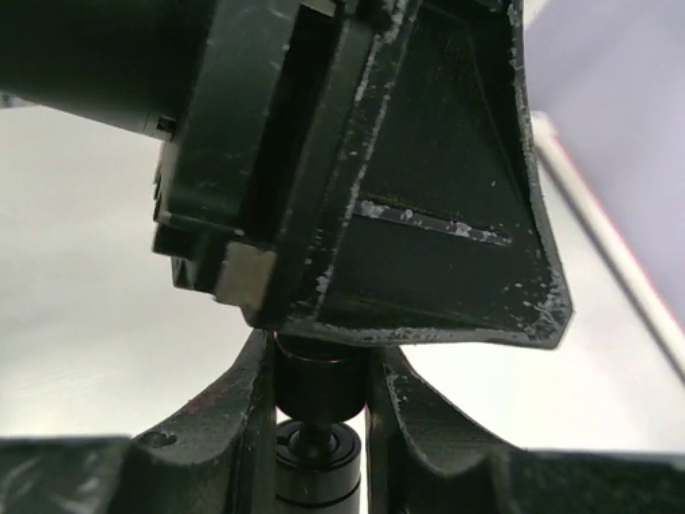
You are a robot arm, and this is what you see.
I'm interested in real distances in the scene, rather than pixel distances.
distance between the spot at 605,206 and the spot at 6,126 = 71.5 centimetres.
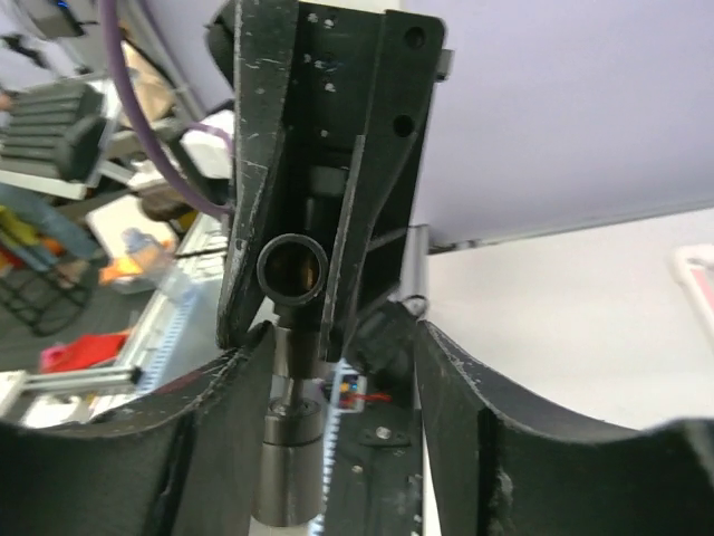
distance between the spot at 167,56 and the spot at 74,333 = 235.3 centimetres.
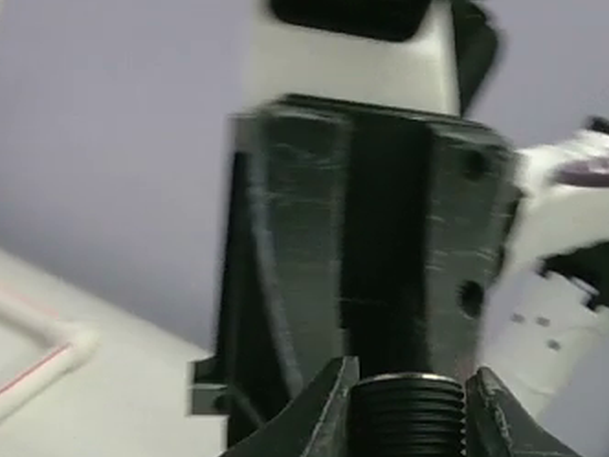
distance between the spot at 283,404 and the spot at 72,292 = 76.8 centimetres.
